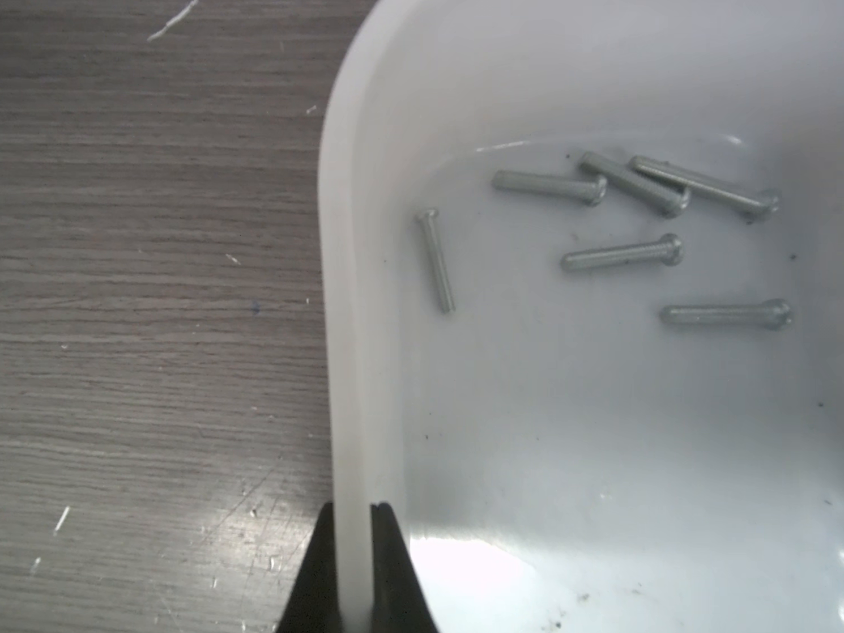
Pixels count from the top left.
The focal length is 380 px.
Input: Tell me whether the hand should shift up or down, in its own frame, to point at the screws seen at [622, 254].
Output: up
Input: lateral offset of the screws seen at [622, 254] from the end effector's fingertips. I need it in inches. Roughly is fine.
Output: 3 to the right
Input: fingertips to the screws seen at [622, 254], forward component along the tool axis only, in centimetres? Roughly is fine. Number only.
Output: 6
